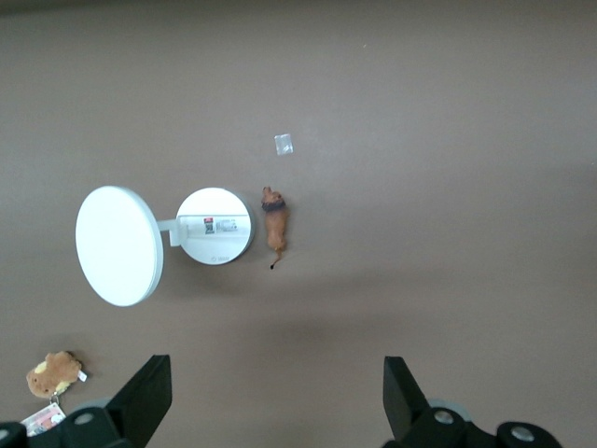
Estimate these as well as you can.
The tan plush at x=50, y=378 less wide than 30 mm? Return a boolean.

False

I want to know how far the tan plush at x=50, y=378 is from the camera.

Roughly 580 mm.

